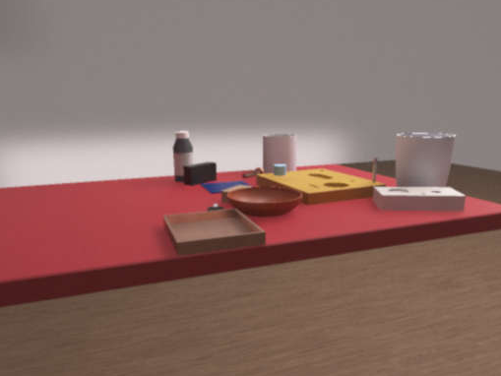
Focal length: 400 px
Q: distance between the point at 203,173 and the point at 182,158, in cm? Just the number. 6
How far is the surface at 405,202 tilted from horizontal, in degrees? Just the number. 90
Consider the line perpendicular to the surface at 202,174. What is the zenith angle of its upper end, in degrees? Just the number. 90
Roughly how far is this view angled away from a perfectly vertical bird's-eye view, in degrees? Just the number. 78
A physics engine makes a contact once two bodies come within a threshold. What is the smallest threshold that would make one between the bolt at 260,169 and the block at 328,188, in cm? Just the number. 4
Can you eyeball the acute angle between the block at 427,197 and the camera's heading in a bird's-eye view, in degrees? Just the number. 85
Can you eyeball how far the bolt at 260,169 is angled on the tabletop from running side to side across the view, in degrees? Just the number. 57
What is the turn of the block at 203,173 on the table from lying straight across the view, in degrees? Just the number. 53
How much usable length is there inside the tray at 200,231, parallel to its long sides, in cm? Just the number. 12
